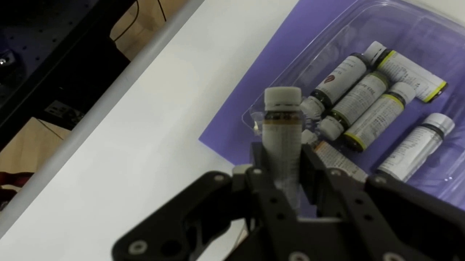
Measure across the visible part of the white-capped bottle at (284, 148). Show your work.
Actual size ≈ 2.1 cm
Opposite edges: (264, 148), (300, 149)
Size in the image = sqrt((300 - 264)^2 + (149 - 148)^2) = 36 px
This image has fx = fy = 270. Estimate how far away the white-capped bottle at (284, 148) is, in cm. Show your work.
Distance from the camera = focal length * actual size / size in the image = 270 * 2.1 / 36 = 15.8 cm
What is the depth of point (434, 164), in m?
0.24
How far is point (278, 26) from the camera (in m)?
0.32
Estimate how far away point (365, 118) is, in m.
0.25
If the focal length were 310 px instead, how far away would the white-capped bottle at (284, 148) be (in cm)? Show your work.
Distance from the camera = focal length * actual size / size in the image = 310 * 2.1 / 36 = 18.1 cm
